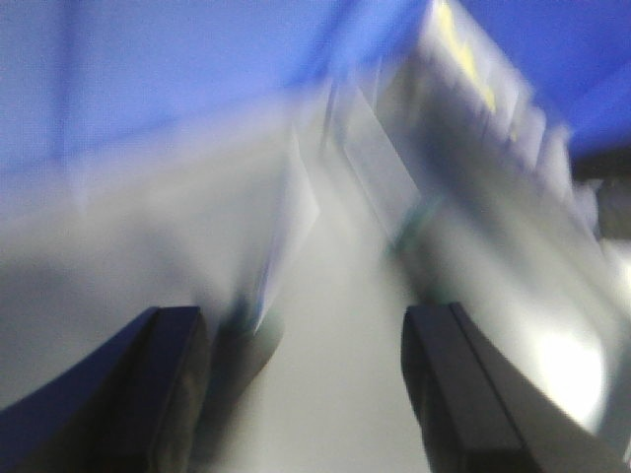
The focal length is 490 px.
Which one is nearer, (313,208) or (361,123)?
(313,208)

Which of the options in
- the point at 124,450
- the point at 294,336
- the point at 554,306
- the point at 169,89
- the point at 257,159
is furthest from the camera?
the point at 554,306

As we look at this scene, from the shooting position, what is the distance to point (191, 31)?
0.182 metres

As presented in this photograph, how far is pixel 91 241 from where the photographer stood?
21.8cm

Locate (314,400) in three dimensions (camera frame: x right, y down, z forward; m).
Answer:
(0.004, 0.087, 0.227)

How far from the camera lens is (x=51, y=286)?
20.2 centimetres

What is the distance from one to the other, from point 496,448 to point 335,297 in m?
0.196

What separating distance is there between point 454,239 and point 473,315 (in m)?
0.049

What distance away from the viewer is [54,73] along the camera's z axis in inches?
6.23

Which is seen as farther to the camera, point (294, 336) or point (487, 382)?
point (294, 336)

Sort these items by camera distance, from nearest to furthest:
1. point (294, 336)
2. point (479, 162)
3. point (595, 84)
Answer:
point (294, 336)
point (479, 162)
point (595, 84)

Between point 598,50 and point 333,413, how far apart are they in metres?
0.373

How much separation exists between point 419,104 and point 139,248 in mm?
239

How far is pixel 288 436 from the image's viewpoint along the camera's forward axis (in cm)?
21.5

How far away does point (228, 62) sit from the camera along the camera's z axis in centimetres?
21.2

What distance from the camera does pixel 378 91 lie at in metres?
0.354

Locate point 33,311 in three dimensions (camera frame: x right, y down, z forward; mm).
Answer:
(-108, 39, 195)

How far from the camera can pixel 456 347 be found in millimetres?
88

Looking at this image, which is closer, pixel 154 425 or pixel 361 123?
pixel 154 425

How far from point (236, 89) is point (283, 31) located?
1.40 inches

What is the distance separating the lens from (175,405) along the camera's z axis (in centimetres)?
8.2

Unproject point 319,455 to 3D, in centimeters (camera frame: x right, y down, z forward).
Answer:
(0.6, 10.6, 21.6)

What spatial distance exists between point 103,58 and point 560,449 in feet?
0.544
